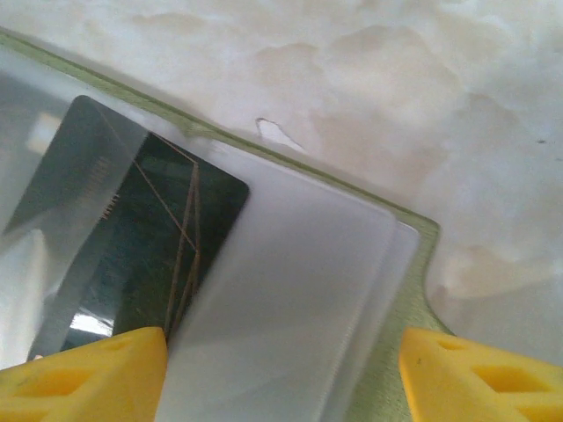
Operator: Along the viewing direction, how far away is the spot at pixel x=44, y=80?
A: 2 in B: 4 in C: 3 in D: 7 in
Robot: B
Operator: What distance is the spot at pixel x=327, y=388 from the camera at?
A: 4 in B: 2 in C: 8 in D: 1 in
Robot: A
Operator: What distance is the spot at pixel x=421, y=199 from the camera at?
A: 3 in B: 4 in C: 7 in
Robot: B
Operator: Q: distance between the spot at pixel x=368, y=93 and the spot at pixel x=129, y=182?
A: 3 in B: 7 in C: 14 in D: 31 in
Robot: A
Operator: The spot at pixel x=129, y=182: more than 5 in from the lens or not?
A: No B: Yes
Robot: A
Operator: Find the distance between the spot at pixel x=398, y=99 and the camera. No need to be exact.
Robot: 4 in
